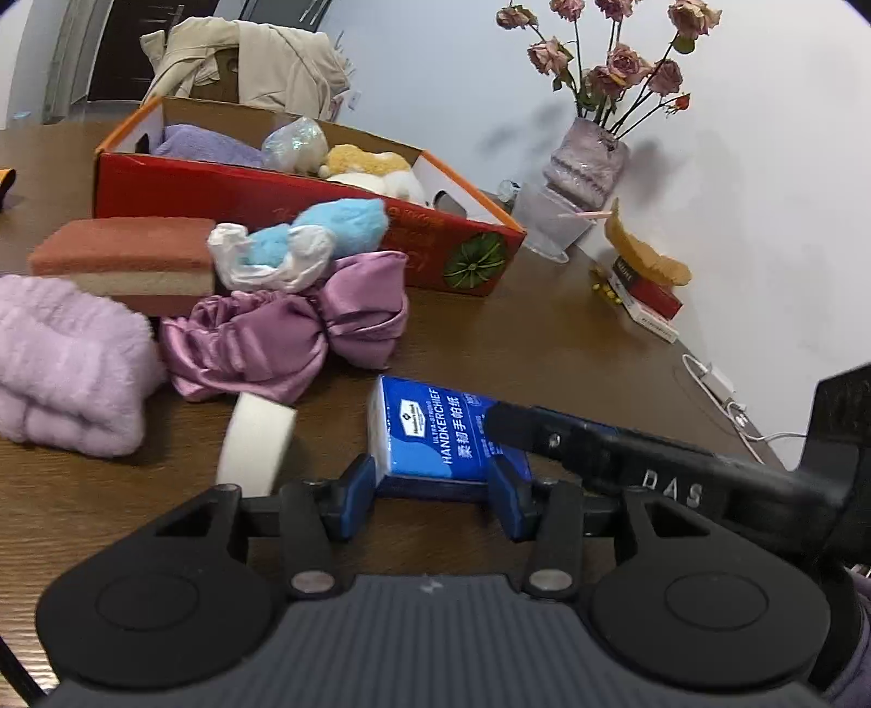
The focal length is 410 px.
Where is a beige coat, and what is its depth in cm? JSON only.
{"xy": [288, 69], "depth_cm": 80.1}
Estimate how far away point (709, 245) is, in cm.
58.7
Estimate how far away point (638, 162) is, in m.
0.674
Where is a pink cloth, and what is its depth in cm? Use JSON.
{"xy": [264, 342], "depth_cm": 15.8}
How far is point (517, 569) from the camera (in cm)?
16.8
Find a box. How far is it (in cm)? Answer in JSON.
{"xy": [430, 448], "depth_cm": 16.6}
